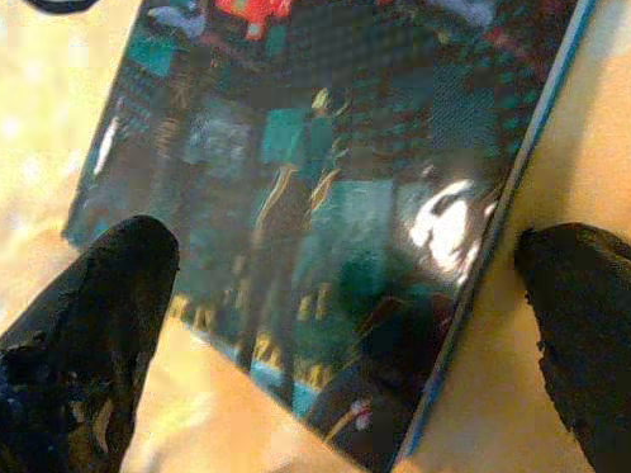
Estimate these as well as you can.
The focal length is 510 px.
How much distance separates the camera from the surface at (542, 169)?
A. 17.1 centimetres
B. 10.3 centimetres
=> B. 10.3 centimetres
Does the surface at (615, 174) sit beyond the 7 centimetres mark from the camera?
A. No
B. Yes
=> B. Yes
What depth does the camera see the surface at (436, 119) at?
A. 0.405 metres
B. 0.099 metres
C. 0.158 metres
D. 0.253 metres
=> B. 0.099 metres
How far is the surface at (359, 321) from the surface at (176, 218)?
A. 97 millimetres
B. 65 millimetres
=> B. 65 millimetres
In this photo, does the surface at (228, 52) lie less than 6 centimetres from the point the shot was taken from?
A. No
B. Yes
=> A. No
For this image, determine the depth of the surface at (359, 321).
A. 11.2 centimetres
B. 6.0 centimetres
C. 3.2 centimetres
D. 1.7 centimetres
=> A. 11.2 centimetres
